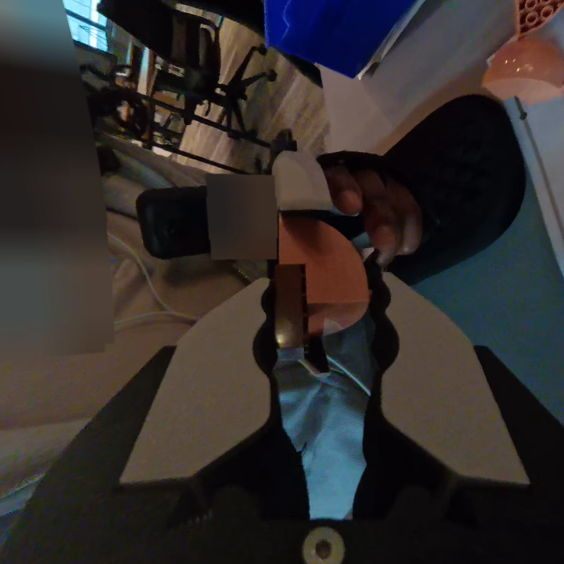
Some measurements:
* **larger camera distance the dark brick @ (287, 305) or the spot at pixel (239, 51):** The spot at pixel (239, 51)
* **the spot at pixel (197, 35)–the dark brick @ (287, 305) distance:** 287.5 centimetres
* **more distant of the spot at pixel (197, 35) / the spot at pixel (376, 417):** The spot at pixel (197, 35)
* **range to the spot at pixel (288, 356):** 13.1 centimetres
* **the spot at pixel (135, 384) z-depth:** 8.4 centimetres
